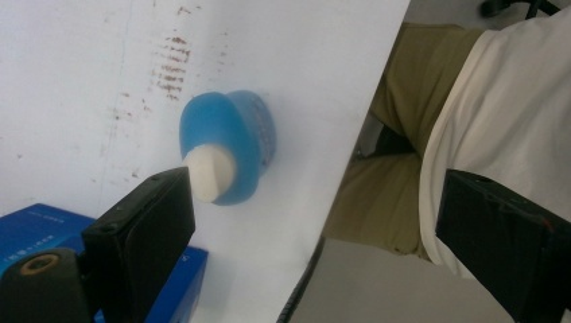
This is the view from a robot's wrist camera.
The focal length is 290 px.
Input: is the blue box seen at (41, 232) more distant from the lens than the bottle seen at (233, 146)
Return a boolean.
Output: true
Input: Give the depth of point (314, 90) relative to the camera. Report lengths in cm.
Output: 35.1 centimetres
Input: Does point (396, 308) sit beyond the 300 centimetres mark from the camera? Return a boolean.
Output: false
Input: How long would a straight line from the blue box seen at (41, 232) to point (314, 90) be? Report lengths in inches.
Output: 14.4 inches
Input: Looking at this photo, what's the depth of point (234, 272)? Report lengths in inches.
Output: 16.2 inches
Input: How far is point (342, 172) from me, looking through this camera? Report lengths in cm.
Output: 37.4 centimetres
